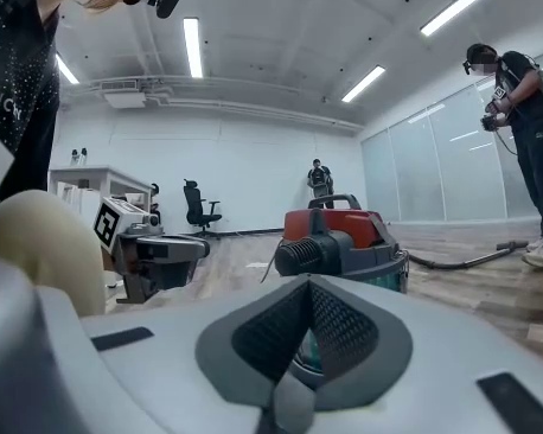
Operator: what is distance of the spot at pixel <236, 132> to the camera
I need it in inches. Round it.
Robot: 165 in
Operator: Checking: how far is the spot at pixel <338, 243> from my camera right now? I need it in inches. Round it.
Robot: 11 in
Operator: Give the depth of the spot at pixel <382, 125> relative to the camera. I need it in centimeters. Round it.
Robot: 368 cm
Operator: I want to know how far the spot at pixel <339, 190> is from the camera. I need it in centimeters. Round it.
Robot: 463 cm
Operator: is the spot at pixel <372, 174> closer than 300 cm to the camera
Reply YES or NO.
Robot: NO
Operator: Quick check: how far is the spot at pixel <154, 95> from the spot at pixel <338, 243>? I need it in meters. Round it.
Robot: 4.72 m
